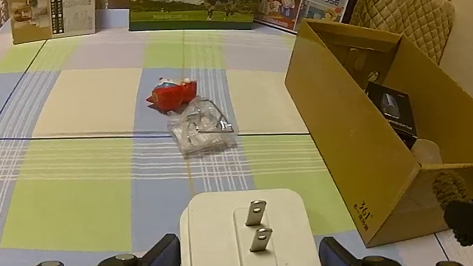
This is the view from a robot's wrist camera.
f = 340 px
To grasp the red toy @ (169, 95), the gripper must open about 4.2 cm.
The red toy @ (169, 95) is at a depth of 45.0 cm.
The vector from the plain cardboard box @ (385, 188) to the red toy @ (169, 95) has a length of 30.0 cm.
